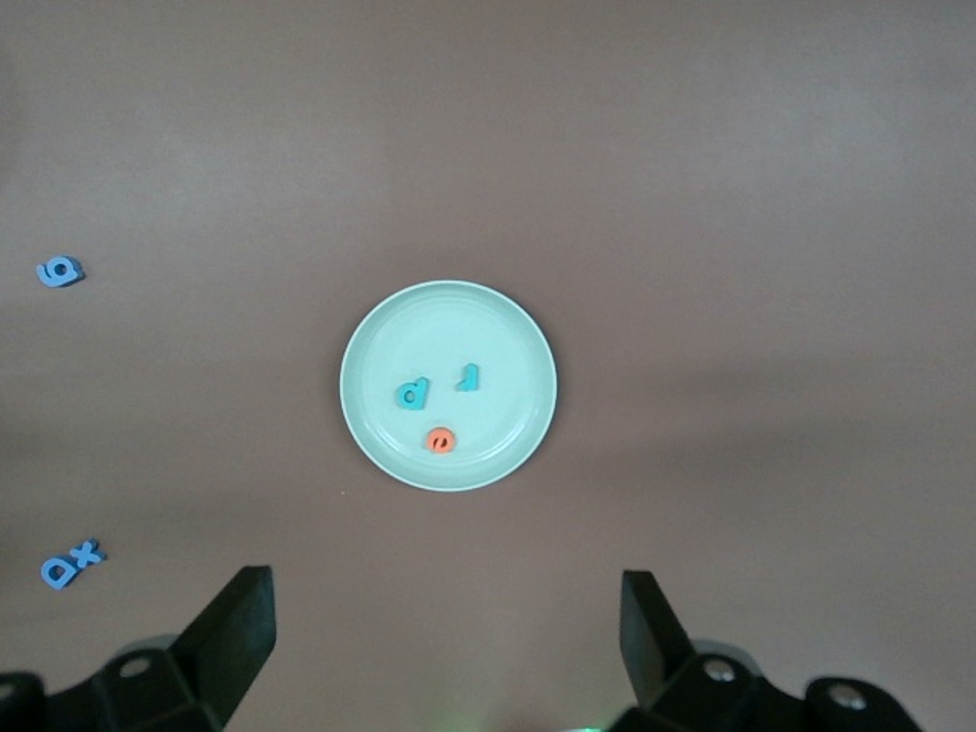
Input: TCP to the blue plate @ 449,366, side/vertical/depth components?
(A) 0.026 meters right / 0.015 meters up / 0.401 meters forward
(B) 0.026 meters left / 0.015 meters up / 0.401 meters forward
Output: (B) 0.026 meters left / 0.015 meters up / 0.401 meters forward
